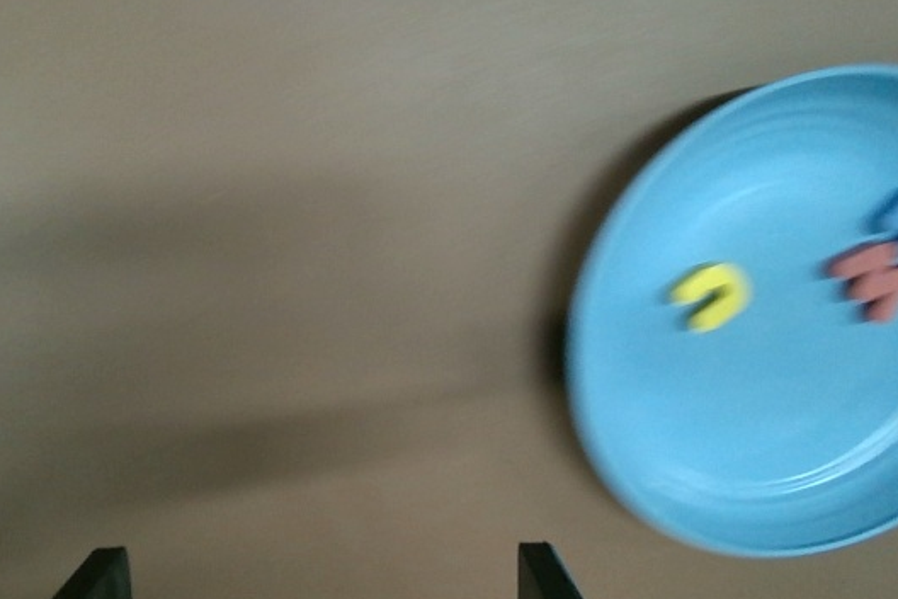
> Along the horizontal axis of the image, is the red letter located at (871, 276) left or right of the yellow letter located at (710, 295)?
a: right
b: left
a: right
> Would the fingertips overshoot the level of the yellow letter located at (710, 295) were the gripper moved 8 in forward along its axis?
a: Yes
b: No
a: Yes
